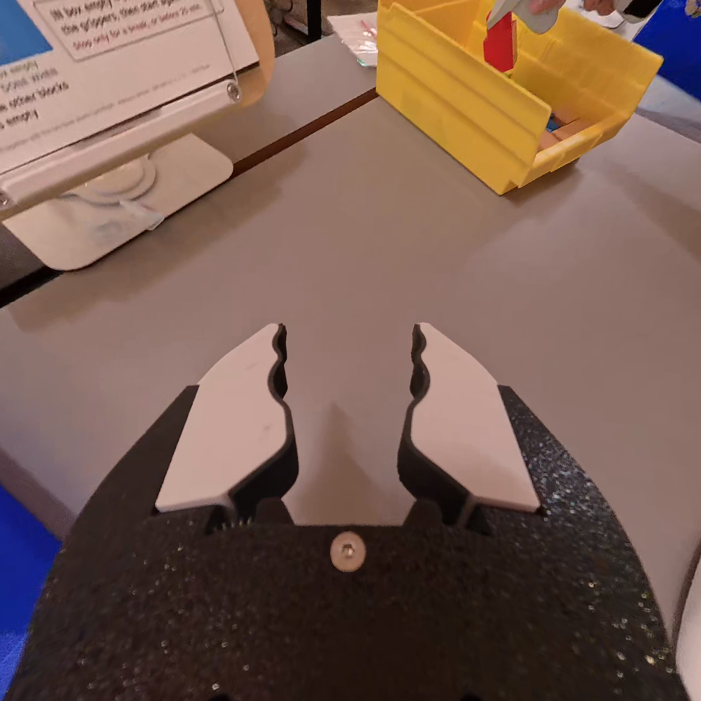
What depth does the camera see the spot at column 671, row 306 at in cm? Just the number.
33
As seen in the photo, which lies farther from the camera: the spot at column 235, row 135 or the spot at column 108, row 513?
spot at column 235, row 135
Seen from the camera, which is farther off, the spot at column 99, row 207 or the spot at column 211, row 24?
spot at column 99, row 207
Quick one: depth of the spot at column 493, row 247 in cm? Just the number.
34
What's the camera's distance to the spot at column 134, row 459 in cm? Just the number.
7
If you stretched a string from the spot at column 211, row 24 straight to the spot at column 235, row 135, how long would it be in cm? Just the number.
16
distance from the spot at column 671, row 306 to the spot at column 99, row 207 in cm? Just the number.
64
